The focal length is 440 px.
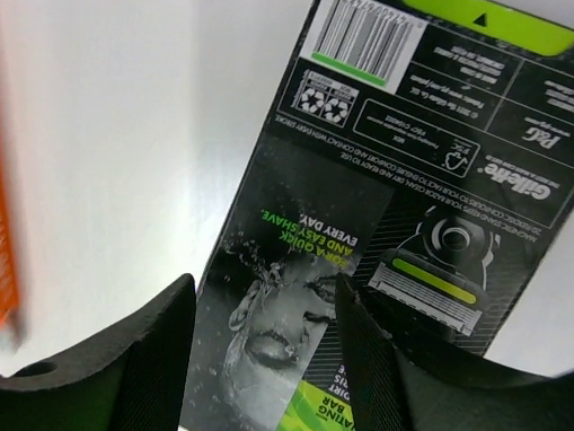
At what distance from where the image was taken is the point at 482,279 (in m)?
0.135

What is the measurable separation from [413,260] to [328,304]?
31 mm

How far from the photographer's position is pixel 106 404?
0.068 meters

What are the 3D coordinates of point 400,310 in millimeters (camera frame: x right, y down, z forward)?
(36, 31, 142)

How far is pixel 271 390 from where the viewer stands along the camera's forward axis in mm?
158

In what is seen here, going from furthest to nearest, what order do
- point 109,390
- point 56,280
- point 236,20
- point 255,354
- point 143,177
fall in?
point 56,280
point 143,177
point 236,20
point 255,354
point 109,390

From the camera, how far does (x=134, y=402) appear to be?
82 millimetres

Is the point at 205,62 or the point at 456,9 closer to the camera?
the point at 456,9

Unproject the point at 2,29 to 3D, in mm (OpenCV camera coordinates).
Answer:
(-146, -95, 220)

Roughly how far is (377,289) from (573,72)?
0.083m

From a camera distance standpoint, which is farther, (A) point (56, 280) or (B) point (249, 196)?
(A) point (56, 280)

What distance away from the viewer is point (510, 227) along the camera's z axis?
0.131 meters

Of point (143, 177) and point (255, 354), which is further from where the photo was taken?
point (143, 177)

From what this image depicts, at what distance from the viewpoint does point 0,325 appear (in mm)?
229

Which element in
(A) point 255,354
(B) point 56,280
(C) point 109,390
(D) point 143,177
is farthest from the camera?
(B) point 56,280

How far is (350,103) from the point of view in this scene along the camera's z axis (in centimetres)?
13.6

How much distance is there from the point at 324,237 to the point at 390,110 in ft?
0.145

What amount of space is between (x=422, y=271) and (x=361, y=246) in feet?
0.066

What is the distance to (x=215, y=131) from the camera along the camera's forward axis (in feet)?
0.668

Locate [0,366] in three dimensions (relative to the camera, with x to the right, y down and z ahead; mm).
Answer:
(-173, 91, 255)

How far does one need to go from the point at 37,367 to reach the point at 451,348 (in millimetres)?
77

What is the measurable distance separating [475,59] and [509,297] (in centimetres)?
7.1

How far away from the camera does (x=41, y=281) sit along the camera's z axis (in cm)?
23.8
